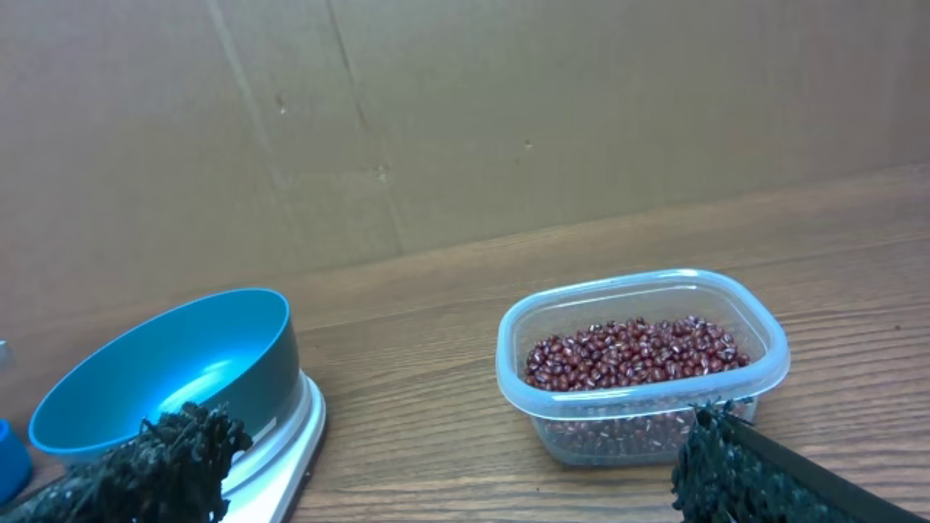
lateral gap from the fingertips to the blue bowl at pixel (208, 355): left 22cm
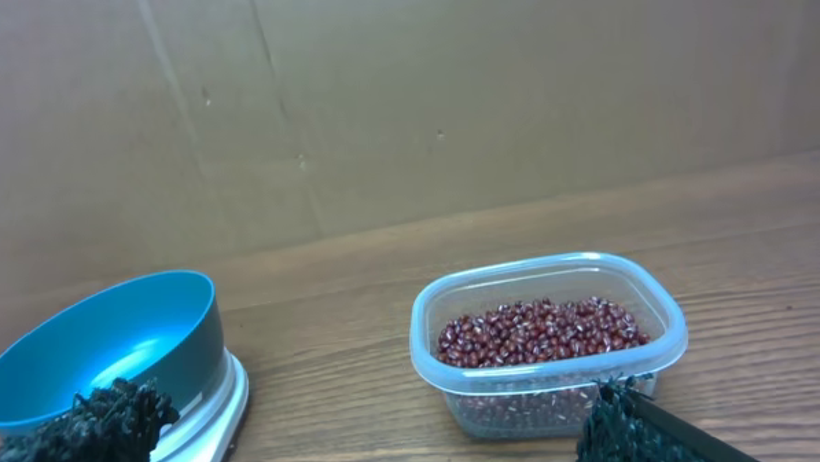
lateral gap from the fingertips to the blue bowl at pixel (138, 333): left 22cm
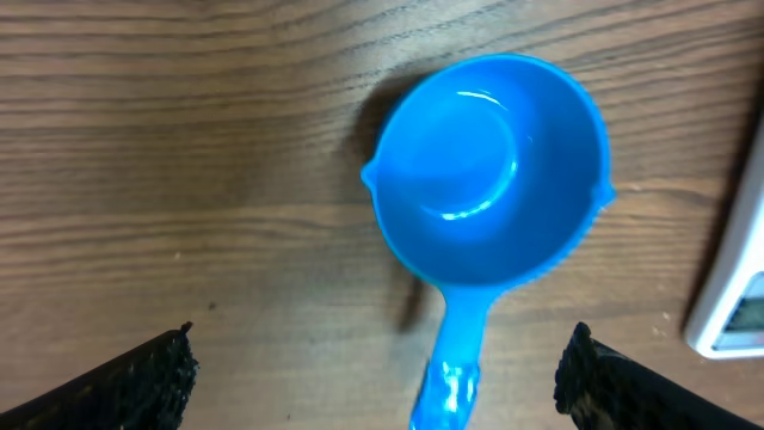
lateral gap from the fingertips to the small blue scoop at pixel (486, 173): right 5cm
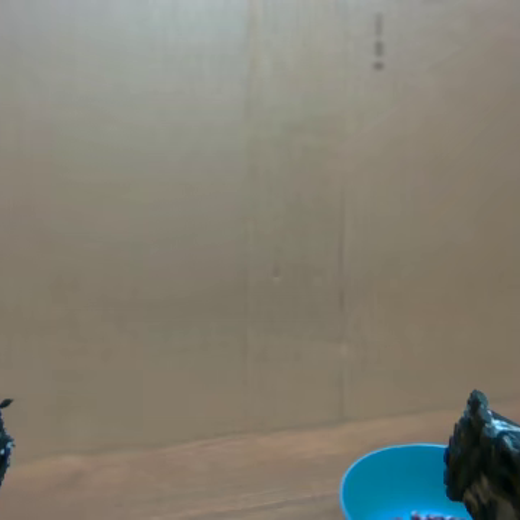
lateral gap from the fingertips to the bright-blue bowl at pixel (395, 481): right 14cm
